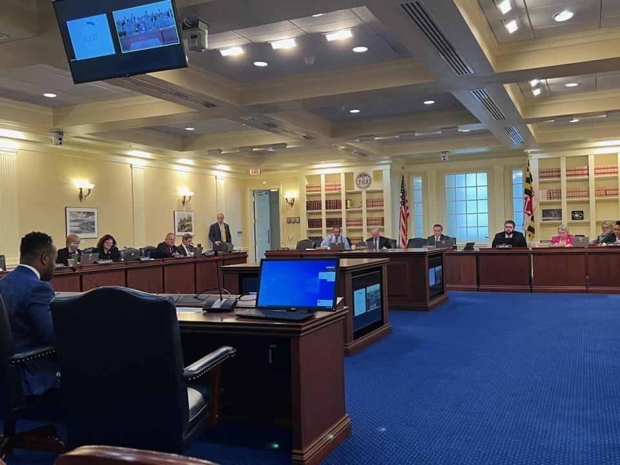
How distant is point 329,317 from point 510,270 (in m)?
7.92

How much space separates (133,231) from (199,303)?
8456mm

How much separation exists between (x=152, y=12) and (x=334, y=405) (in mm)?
2688

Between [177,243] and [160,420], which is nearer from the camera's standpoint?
[160,420]

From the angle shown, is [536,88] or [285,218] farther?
[285,218]

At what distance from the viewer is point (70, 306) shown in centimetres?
237

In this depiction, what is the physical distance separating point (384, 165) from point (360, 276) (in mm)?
8447

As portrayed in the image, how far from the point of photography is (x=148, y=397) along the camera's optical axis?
7.62ft

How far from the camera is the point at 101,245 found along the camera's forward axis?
30.3 feet

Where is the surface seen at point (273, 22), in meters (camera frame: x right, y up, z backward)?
(-0.31, 1.78, -4.64)

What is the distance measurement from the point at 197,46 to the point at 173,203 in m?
8.41

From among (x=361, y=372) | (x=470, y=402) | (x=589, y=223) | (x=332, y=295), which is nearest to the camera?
(x=332, y=295)

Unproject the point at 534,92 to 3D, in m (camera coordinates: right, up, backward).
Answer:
(3.56, 2.22, -8.70)

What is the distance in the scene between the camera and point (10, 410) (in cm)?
280

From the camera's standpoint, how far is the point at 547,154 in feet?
41.3

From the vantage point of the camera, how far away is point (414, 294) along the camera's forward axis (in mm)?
8141

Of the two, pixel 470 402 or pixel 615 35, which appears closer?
pixel 470 402

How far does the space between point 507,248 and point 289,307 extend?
807cm

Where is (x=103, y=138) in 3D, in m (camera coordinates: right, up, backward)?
(-3.83, 1.74, -10.12)

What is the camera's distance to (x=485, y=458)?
298cm

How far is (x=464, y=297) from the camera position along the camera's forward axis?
9.60 metres

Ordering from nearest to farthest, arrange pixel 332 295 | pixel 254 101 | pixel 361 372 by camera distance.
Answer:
pixel 332 295
pixel 361 372
pixel 254 101

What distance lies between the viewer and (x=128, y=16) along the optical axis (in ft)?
11.5
